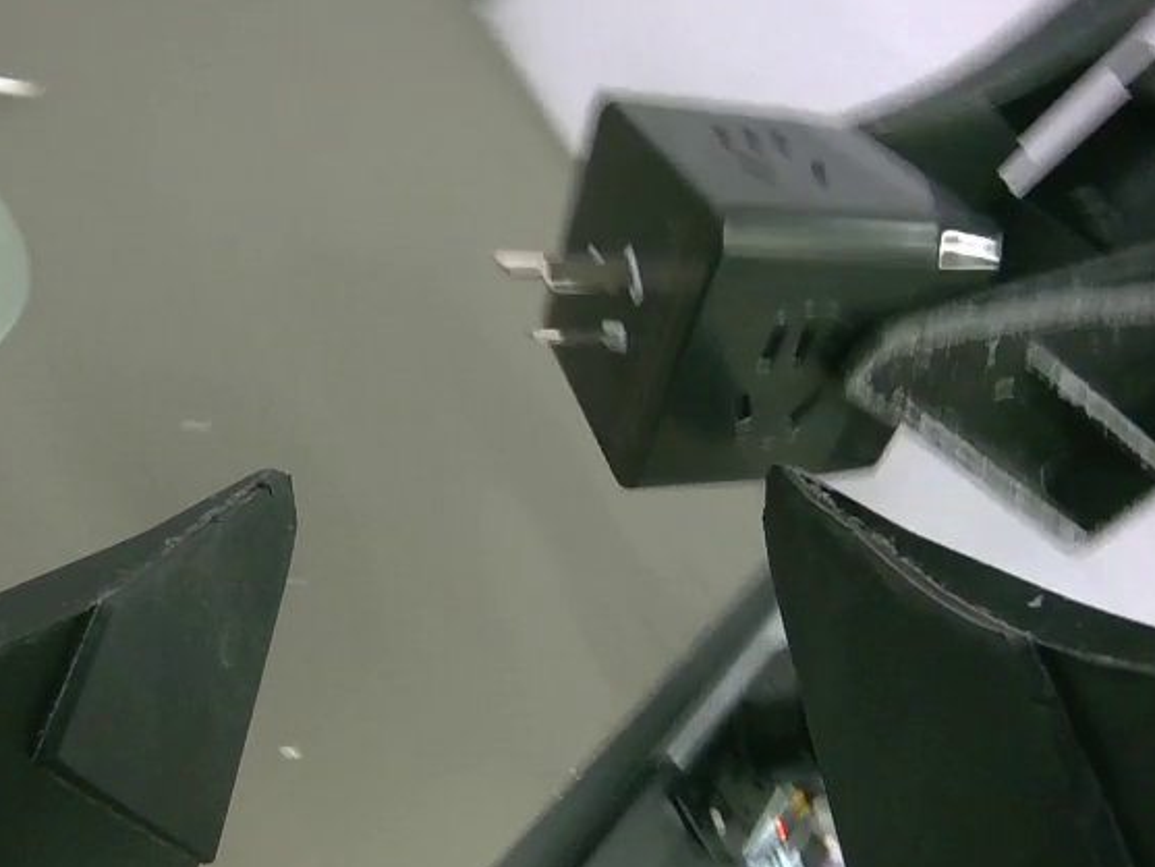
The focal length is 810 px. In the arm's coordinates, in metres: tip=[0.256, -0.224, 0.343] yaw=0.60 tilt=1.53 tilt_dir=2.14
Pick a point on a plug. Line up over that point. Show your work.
Plug: at (739, 245)
Spot straight below the gripper: (110, 776)
Gap right in the picture ≈ 0.003 m
Gap up in the picture ≈ 0.020 m
Picture right, in the arm's axes = (cos(yaw), sin(yaw)) = (cos(0.60), sin(0.60)) = (0.825, 0.565)
Picture up, in the arm's axes = (-sin(yaw), cos(yaw)) = (-0.565, 0.825)
Move = gap right * picture right + gap up * picture up = 0.003 * (0.825, 0.565) + 0.020 * (-0.565, 0.825) = (-0.009, 0.018) m
New position = tip + move = (0.256, -0.224) + (-0.009, 0.018) = (0.247, -0.206) m
Distance to move = sqrt((-0.009)^2 + 0.018^2) = 0.02012 m
Lined up before moving (within 0.02 m)? 0.02012 >= 0.02, so no
